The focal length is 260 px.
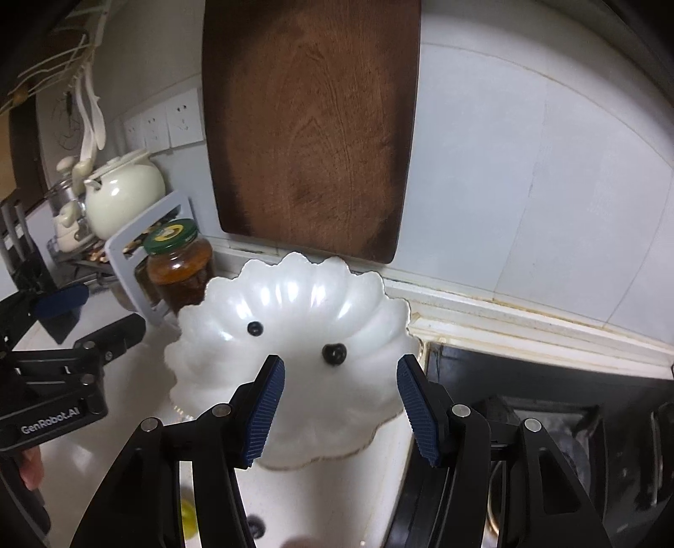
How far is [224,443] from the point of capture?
0.198ft

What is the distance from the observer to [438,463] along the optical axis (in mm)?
61

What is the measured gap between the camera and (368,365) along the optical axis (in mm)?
298

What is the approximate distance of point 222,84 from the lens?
21.8 cm

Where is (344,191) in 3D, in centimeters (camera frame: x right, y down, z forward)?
(0.4, -10.8, 27.2)

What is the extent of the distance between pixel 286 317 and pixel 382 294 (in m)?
0.135

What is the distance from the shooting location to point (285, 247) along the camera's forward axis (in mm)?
394

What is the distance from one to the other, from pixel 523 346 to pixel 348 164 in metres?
0.356

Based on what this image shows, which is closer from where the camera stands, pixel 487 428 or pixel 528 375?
pixel 487 428

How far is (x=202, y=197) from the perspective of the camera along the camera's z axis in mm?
378

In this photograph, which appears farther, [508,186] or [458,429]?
[508,186]

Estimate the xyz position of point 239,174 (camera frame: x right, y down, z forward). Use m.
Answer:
(-0.133, -0.151, 0.298)

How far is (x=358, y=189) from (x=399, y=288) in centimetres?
15.4

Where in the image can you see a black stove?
(547,401)

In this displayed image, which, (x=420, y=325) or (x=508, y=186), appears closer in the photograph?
(x=508, y=186)

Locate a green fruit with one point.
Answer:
(188, 518)

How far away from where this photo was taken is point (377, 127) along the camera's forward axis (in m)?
0.215

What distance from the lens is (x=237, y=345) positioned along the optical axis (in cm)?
31.9

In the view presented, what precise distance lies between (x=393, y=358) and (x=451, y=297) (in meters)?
0.132
